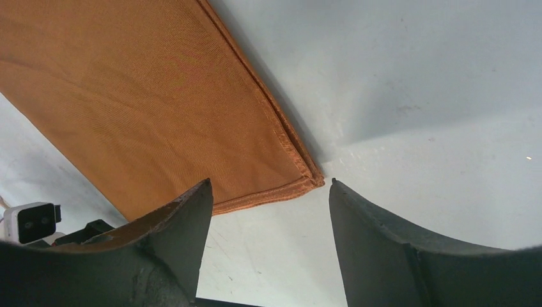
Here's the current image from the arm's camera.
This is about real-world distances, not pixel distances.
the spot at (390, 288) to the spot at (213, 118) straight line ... 15 centimetres.
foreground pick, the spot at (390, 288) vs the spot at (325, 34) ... The spot at (390, 288).
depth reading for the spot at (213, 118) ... 19 centimetres.
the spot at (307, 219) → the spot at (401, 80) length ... 13 centimetres.
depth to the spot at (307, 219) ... 22 centimetres.
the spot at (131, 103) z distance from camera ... 22 centimetres.
